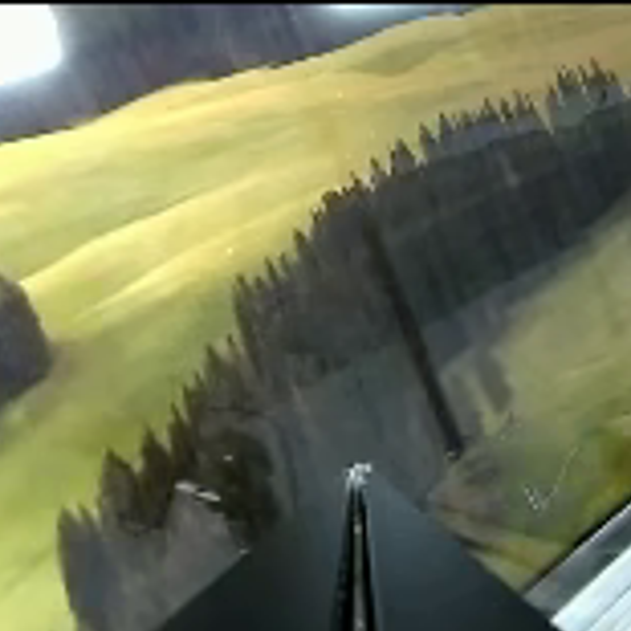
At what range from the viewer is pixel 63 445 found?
403 mm

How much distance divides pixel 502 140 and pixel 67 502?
1.085 ft

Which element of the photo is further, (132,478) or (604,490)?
(604,490)

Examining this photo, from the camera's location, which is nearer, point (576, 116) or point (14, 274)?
point (14, 274)

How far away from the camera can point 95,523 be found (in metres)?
0.405

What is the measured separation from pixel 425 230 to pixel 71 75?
20.4 centimetres

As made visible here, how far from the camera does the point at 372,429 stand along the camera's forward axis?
1.624ft

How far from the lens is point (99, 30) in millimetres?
442

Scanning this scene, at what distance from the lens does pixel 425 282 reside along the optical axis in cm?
52.9

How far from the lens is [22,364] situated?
0.399m

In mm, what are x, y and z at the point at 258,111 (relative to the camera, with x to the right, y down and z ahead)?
(-28, -99, 484)

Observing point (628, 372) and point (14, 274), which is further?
point (628, 372)

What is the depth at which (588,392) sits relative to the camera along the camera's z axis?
1.940 ft

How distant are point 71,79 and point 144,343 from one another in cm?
11.9

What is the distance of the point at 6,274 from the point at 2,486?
0.086 metres

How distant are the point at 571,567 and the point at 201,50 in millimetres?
353

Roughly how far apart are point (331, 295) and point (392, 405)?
0.066 metres

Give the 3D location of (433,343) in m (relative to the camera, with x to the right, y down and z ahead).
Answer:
(0.064, 0.015, 0.526)

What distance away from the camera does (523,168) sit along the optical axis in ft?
1.922

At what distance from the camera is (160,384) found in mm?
432

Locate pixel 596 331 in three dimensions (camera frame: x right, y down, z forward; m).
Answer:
(0.174, 0.010, 0.603)
